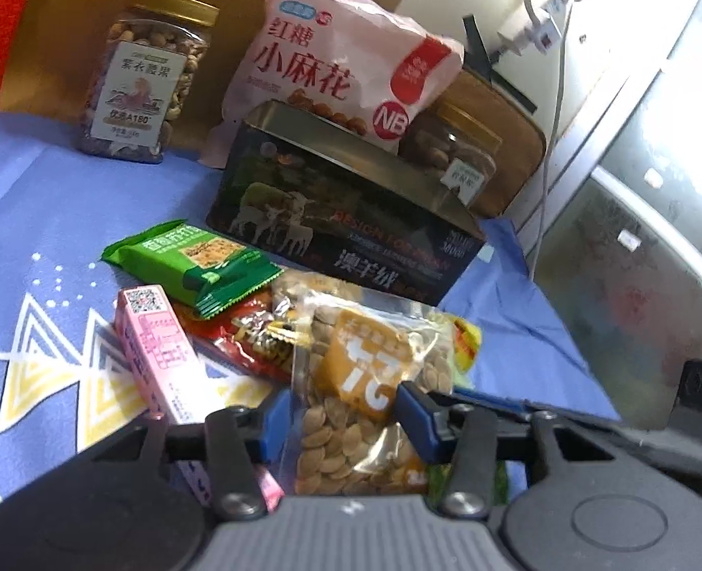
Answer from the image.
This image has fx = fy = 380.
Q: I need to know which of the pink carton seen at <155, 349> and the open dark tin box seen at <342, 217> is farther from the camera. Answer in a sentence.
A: The open dark tin box sits farther back.
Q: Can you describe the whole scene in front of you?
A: My gripper is at a clear packet of flat brown seeds or nuts, among other small snack packets and a slim pink box on a patterned blue cloth. Behind them are a dark box with pictures of sheep, a large pink snack bag and two clear jars with gold lids. A grey panel with a pale frame stands off to the right.
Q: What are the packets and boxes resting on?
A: A blue cloth with white and yellow patterns.
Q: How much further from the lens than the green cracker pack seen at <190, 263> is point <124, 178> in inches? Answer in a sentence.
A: It's 3.2 in farther away.
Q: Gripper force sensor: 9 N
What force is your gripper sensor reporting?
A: My gripper force sensor is reporting 9 N.
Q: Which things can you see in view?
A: I can see snack packets, a slim pink box, a dark box with sheep on it, a large pink bag and two jars with gold lids.
